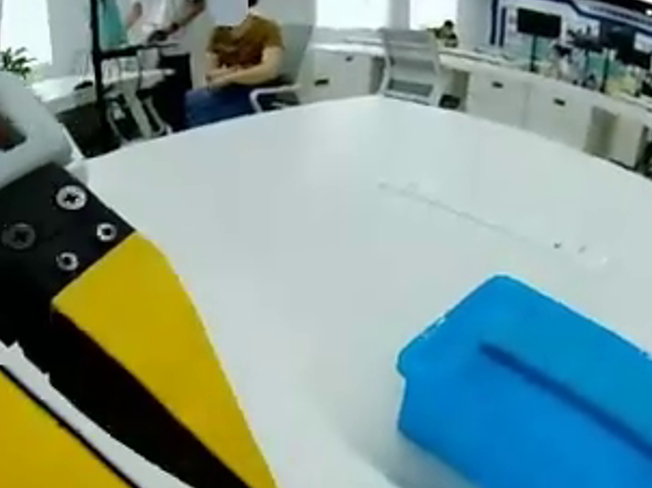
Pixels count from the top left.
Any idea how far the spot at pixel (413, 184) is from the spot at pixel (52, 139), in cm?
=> 54.5 centimetres
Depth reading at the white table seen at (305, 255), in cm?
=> 41.1 centimetres
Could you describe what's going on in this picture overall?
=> A yellow and black gripper reaches over a large white table with a blue plastic-looking object on it. Behind the table is a bright office with people, chairs, desks and monitors.
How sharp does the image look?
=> It is rather soft and blurry, especially in the background.
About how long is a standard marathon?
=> About 42.2 kilometres
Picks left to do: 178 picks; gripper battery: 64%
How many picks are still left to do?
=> 178 picks
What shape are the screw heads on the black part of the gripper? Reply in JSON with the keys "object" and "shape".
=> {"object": "screw heads", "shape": "round"}
